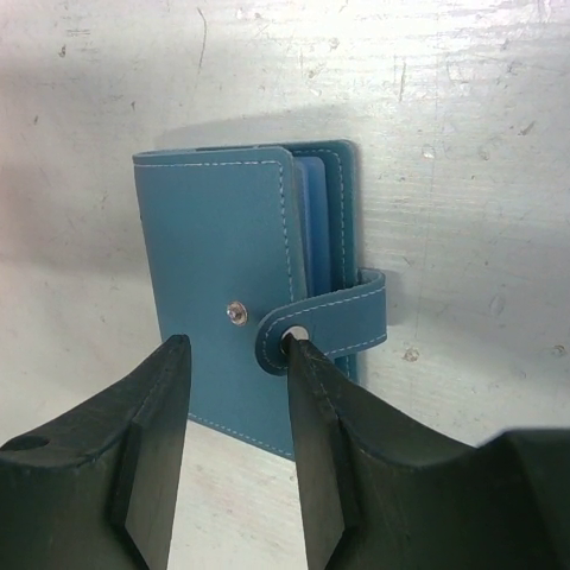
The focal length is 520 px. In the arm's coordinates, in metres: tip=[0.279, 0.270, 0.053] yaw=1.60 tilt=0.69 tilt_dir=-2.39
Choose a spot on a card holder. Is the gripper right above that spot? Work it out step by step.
Card holder: pixel (219, 196)
Spot straight below the gripper: (268, 320)
Error right in the image: about -0.020 m
Error up in the image: about 0.038 m
Image right, in the arm's axes = (cos(yaw), sin(yaw)) = (cos(1.60), sin(1.60)) = (-0.029, 1.000)
Image up, in the arm's axes = (-sin(yaw), cos(yaw)) = (-1.000, -0.029)
Move = error right * image right + error up * image up = -0.020 * (-0.029, 1.000) + 0.038 * (-1.000, -0.029) = (-0.037, -0.021) m
Goal = tip + move = (0.279, 0.270) + (-0.037, -0.021) = (0.242, 0.249) m
Length of the move = sqrt((-0.037)^2 + (-0.021)^2) = 0.043 m
Lined up (within 0.02 m)? 0.043 >= 0.02, so no
